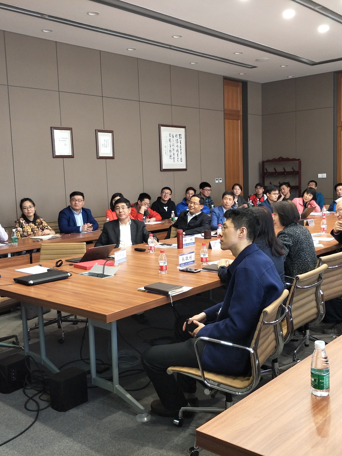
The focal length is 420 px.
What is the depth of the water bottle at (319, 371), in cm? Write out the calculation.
Opposite edges: (319, 340), (320, 396)
Physical span ≈ 18.8 cm
Apparent span = √((320 − 319)² + (396 − 340)²) = 56 px
Distance from the camera = focal length × physical span / apparent span = 420 × 18.8 / 56 = 141.0 cm
